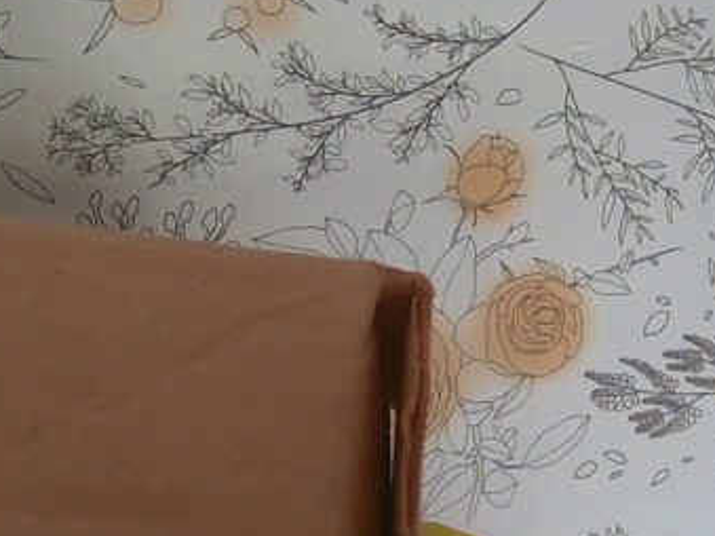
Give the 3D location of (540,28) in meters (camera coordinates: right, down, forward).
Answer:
(0.047, -0.061, 0.208)

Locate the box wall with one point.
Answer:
(24, 471)

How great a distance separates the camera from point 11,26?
18.2 centimetres

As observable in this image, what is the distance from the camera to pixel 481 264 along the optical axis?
0.205m

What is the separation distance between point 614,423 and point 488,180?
71mm

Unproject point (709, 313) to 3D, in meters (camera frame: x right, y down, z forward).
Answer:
(0.094, 0.012, 0.218)

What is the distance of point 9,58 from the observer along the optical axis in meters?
0.182

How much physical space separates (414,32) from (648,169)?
71mm

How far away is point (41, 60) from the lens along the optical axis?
184 mm

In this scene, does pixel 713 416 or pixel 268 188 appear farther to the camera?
pixel 713 416

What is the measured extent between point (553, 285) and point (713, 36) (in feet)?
0.267

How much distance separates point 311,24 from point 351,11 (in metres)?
0.010

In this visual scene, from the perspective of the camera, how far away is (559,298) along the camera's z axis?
210 mm

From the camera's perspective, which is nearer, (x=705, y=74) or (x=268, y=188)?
(x=268, y=188)

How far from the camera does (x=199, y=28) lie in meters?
0.191

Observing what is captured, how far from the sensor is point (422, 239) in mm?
202

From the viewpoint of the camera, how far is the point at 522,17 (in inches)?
8.15
